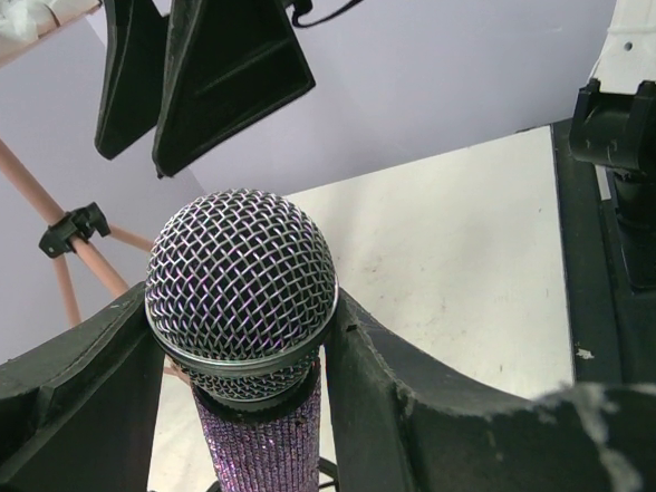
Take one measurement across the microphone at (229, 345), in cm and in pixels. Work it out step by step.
Real size ≈ 3.6 cm
Opposite edges: (162, 345), (319, 345)
Apparent size = 319 - 162 = 157 px
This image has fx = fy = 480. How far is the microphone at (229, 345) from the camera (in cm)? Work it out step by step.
Depth = focal length × real size / apparent size = 480 × 3.6 / 157 = 11.0 cm
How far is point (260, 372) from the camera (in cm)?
10.8
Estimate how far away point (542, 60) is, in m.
0.694
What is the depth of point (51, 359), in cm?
8.6
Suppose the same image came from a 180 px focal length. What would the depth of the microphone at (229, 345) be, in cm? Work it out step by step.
Depth = focal length × real size / apparent size = 180 × 3.6 / 157 = 4.1 cm
